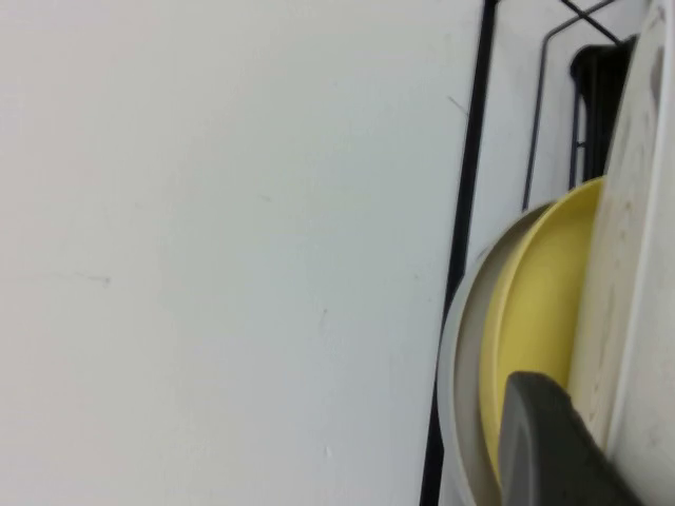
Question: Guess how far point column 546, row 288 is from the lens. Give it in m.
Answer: around 0.274 meters

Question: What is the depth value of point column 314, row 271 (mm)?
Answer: around 310 millimeters

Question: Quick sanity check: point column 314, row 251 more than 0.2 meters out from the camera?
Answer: yes

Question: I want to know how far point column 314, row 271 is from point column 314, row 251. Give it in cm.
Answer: around 1.0 centimeters

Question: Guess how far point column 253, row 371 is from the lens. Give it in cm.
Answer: around 28.6 centimeters

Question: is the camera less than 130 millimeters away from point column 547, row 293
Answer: no

